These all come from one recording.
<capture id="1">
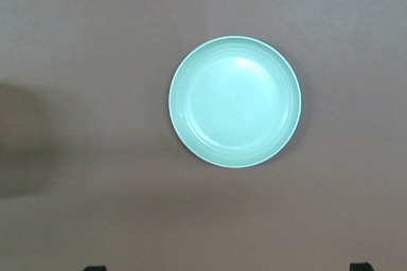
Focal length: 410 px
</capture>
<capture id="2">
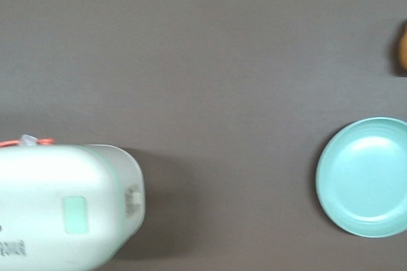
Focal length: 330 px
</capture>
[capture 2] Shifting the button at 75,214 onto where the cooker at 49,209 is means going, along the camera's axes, 2.8 cm to the left, 0.6 cm up and 0.4 cm back.
